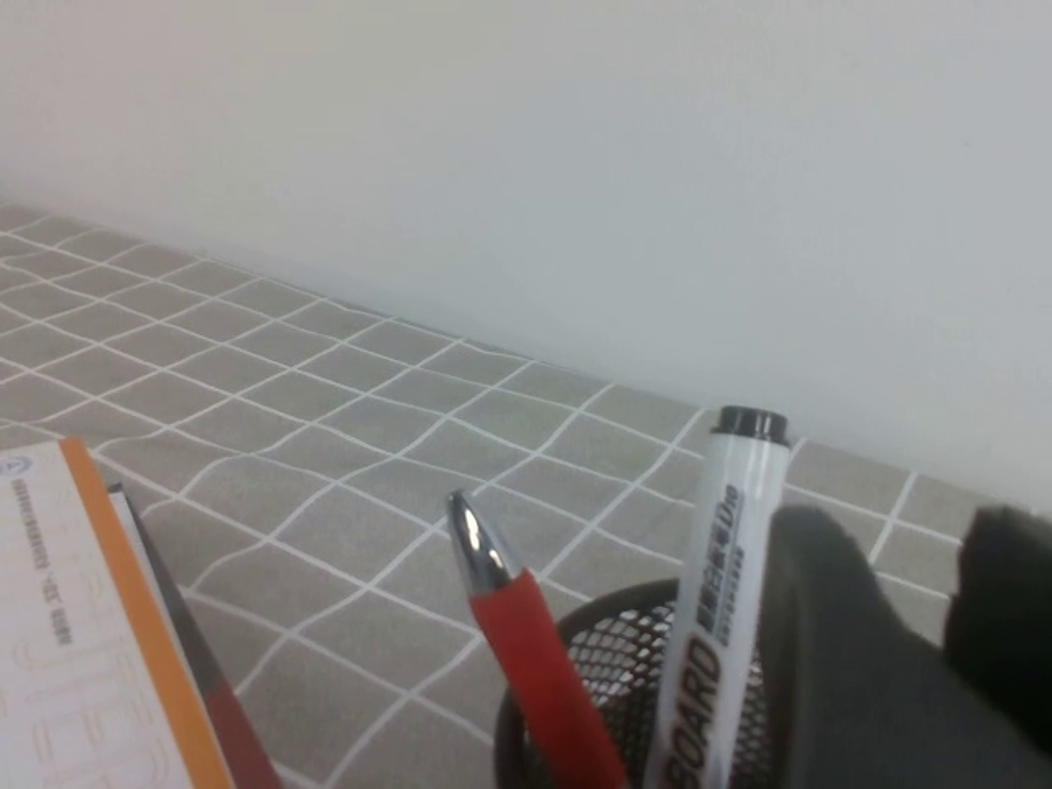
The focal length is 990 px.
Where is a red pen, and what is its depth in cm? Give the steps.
Location: (567, 730)
Opposite edges: (498, 659), (556, 632)
Apparent size = √((556 − 498)² + (659 − 632)²) = 64 px
Physical size ≈ 1.1 cm
Depth = focal length × physical size ÷ apparent size = 990 × 1.1 ÷ 64 = 17.0 cm
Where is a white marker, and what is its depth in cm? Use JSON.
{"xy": [747, 456], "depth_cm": 18.5}
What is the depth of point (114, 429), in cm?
44.1
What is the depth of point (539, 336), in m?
0.534
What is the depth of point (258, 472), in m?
0.412
